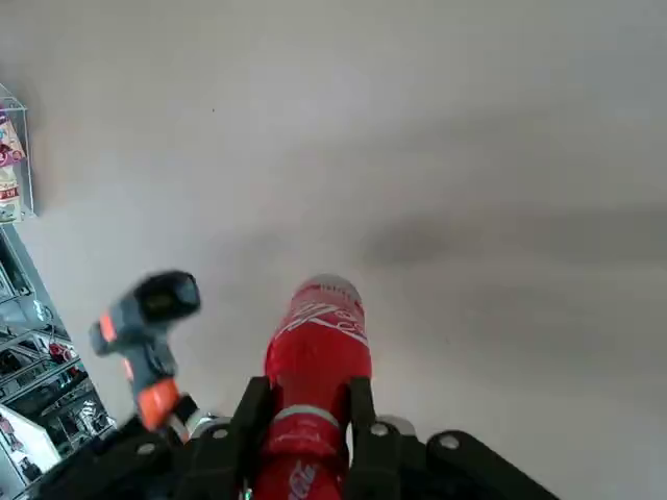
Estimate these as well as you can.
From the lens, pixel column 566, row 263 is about 16 in away.
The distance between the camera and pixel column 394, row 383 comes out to 23 in.
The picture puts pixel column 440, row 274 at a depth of 19 in.
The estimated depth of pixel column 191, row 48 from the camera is 22 in.
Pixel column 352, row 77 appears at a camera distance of 18 in.
